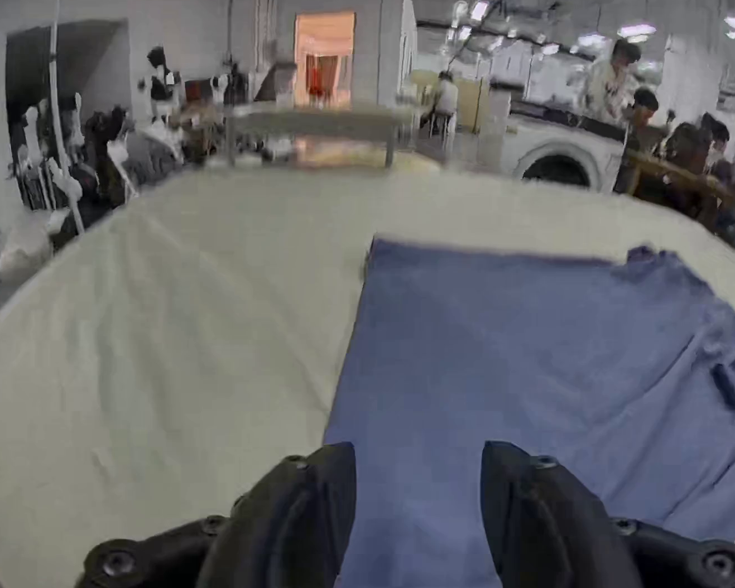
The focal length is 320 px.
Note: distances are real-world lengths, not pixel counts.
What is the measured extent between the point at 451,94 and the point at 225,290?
19.613 ft

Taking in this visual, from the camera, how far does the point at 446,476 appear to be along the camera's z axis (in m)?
0.197

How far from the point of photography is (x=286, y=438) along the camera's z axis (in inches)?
8.93

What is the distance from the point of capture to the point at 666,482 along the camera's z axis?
6.00 inches

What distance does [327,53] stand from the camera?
4981 mm

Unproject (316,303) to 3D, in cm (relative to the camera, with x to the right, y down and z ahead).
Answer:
(-5.8, 1.0, 36.0)

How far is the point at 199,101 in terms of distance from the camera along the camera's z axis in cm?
383.1

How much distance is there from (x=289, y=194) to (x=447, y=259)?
16.92 inches

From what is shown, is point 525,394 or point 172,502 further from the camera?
point 525,394

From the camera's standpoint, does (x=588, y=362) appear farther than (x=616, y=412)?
Yes

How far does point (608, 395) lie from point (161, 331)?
0.480 m

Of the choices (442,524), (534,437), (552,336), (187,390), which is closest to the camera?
(442,524)

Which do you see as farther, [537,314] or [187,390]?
[537,314]

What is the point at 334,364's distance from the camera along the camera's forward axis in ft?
0.944

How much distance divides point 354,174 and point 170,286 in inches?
24.60

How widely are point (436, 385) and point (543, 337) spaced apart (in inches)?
5.58

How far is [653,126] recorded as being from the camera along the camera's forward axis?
3.622 ft

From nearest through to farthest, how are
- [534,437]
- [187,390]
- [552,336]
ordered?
[534,437]
[187,390]
[552,336]

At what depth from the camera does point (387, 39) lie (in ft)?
14.947

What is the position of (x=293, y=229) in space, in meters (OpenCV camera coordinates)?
(-0.126, -0.108, 0.526)

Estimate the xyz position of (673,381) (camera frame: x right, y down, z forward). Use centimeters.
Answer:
(33.0, 9.5, 22.7)

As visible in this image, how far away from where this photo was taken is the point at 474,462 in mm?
204

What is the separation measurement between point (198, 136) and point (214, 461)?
371.5 centimetres
